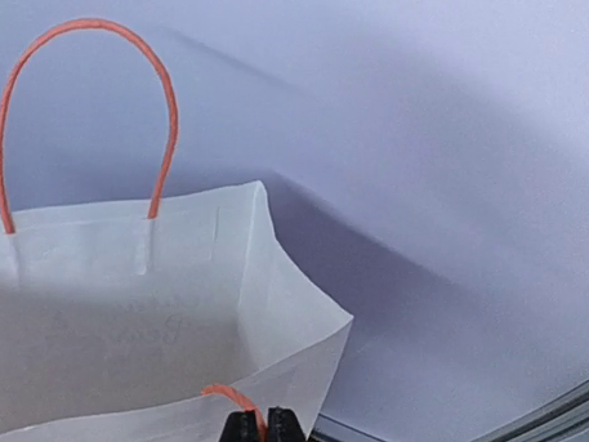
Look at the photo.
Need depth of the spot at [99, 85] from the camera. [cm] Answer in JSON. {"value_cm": 29}
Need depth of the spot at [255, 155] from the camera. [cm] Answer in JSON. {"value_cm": 29}
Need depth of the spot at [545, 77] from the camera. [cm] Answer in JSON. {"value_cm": 20}
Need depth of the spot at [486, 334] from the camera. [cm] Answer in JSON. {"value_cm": 33}
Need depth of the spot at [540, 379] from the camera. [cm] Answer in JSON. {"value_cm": 35}
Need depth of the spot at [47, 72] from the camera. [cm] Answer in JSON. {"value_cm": 30}
